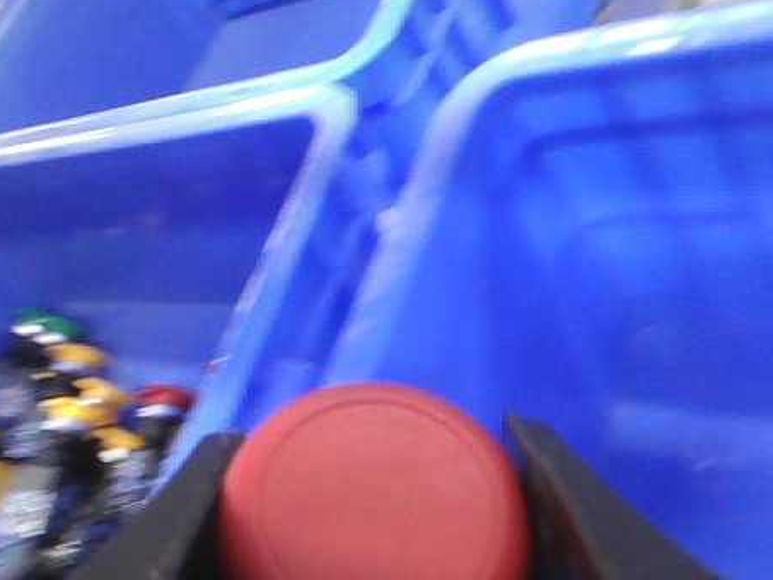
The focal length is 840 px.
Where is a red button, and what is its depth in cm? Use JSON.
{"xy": [376, 543], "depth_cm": 9.3}
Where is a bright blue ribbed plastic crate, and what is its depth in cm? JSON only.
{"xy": [642, 253], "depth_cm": 34.0}
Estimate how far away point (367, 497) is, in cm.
9.6
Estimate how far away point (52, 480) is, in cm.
47.2
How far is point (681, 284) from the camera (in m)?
0.35
